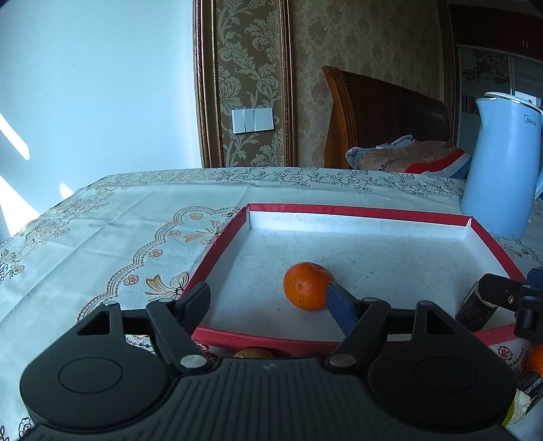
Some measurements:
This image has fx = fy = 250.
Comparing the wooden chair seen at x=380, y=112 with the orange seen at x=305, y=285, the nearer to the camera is the orange.
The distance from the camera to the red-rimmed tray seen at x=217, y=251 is 24.5 cm.
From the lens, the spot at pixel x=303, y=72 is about 100.6 cm away.
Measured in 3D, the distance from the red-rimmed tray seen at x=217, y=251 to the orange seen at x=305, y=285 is 9.7 cm.
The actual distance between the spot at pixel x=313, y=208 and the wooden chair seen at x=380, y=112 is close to 127.3 cm.
